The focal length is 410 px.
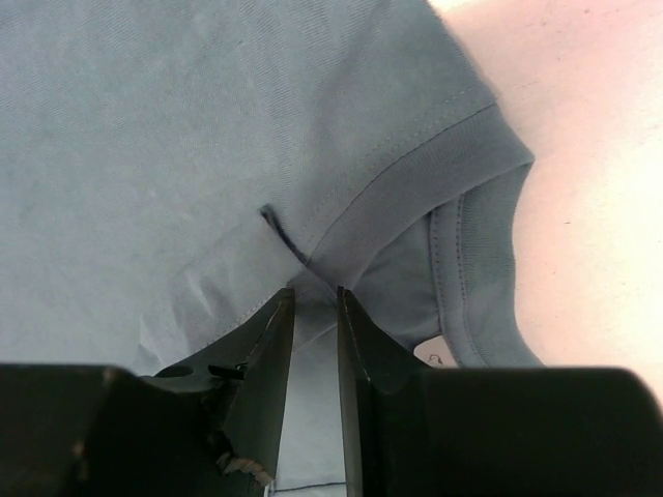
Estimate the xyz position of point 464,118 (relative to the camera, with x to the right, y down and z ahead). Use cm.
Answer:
(4.1, -4.2, 12.4)

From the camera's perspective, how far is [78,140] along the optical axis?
0.469 feet

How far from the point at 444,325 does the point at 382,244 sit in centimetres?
4.2

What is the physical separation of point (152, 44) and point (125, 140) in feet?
0.112

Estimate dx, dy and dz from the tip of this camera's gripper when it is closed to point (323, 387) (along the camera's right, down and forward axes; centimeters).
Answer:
(0.3, 4.4, 3.5)

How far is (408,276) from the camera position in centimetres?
15.1

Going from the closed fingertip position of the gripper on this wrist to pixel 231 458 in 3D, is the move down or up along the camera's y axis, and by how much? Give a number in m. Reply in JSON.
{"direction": "down", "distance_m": 0.021}

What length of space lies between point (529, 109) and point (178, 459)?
0.132m

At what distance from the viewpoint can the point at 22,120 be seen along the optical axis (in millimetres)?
142

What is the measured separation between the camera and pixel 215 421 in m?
0.065

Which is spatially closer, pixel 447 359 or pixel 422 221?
pixel 422 221

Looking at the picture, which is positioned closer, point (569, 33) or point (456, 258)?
point (569, 33)

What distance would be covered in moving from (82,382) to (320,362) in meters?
0.147

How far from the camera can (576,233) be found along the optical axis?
0.143 m

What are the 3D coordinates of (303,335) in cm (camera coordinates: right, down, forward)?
(-1.2, 3.3, 16.7)

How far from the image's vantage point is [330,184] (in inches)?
5.50

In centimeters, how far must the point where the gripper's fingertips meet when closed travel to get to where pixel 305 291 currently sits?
0.8

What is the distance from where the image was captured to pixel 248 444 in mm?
89

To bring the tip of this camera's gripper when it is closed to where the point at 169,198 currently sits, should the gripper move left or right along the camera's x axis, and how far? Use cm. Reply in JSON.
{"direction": "left", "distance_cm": 5.4}

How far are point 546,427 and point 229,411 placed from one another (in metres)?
0.057

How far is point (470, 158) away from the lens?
128 mm

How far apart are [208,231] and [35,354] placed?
12.0 centimetres

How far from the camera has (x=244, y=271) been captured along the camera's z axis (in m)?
0.155

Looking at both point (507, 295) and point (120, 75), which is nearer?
point (120, 75)

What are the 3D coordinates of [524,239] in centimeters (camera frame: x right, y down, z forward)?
(7.0, -0.5, 14.6)
